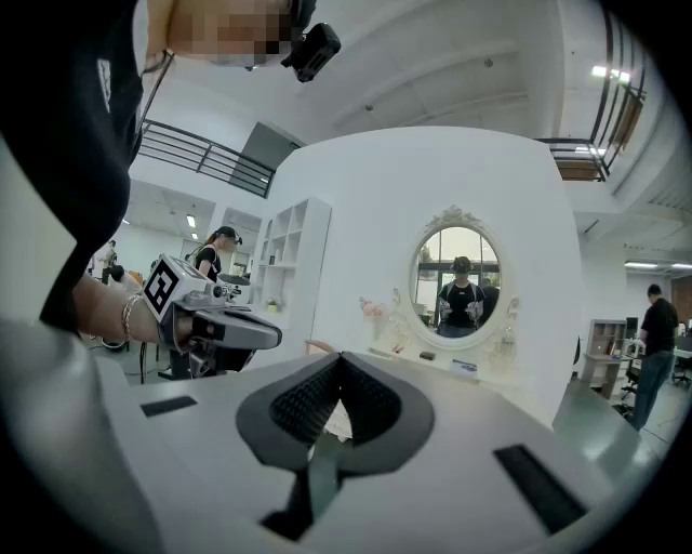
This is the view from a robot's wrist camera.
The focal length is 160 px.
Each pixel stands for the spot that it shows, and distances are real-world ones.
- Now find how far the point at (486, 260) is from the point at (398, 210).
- 62cm.
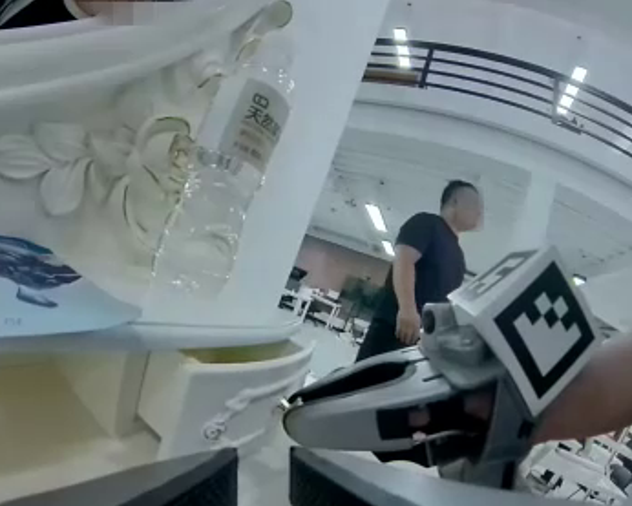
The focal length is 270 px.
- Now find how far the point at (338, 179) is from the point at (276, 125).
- 406cm.
